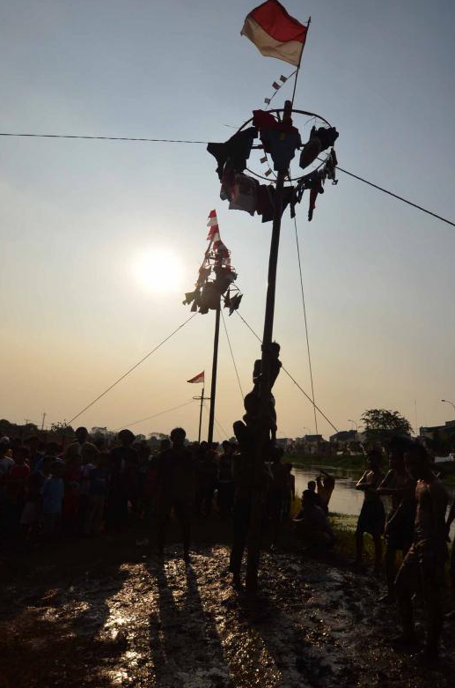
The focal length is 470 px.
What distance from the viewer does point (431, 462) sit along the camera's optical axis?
5.36m

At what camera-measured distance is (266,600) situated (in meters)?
6.21

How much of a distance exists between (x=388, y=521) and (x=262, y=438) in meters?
2.11

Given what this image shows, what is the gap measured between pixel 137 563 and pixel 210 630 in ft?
9.95

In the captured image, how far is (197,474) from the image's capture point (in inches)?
533

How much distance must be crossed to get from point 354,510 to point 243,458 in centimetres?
2328

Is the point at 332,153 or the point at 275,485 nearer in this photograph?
the point at 332,153

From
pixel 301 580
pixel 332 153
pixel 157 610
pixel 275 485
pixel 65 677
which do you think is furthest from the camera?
pixel 275 485

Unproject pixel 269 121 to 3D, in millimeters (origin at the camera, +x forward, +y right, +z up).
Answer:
(7805, 702, 3704)

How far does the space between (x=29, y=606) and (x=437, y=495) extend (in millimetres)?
5082

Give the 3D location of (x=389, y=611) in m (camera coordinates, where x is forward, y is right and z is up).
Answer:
(6.00, 2.06, -3.40)

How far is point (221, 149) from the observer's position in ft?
27.3

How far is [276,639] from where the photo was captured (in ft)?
16.2

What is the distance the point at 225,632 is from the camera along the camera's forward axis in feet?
16.8

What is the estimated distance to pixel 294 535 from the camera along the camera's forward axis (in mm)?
10328

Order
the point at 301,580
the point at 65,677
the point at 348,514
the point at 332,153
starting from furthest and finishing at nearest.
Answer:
the point at 348,514 > the point at 332,153 > the point at 301,580 > the point at 65,677

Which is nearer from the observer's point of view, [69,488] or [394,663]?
[394,663]

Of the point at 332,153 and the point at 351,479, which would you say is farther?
the point at 351,479

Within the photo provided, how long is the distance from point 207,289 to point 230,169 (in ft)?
33.3

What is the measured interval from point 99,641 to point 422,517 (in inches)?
139

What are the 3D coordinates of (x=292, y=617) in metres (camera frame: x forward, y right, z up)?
(5.66, 0.78, -3.28)

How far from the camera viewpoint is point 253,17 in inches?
315

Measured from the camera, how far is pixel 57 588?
6.65 metres
